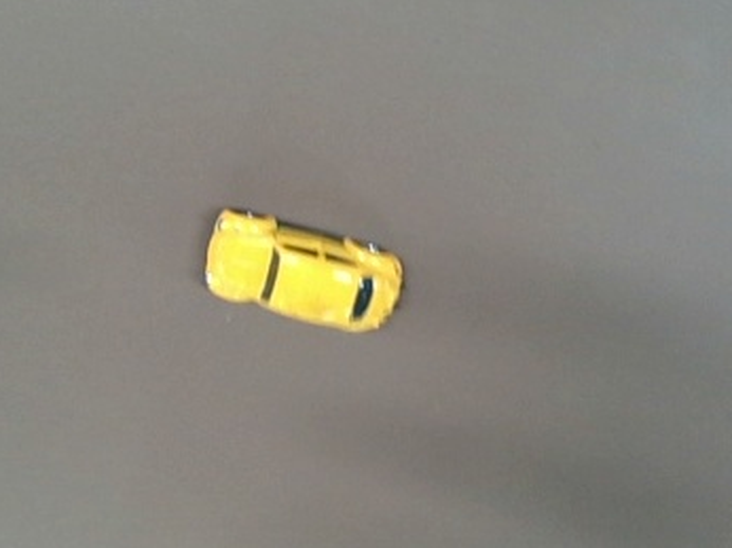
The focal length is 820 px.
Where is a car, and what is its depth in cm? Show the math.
Pixel: (303, 271)
Opposite edges: (208, 247), (398, 300)
Span in pixels = √((398 - 208)² + (300 - 247)²) = 197 px
Physical span ≈ 10.5 cm
Distance from the camera = focal length × physical span / span in pixels = 820 × 10.5 / 197 = 43.7 cm
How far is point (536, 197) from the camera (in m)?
0.44
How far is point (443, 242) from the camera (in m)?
0.45
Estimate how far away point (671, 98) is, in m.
0.41
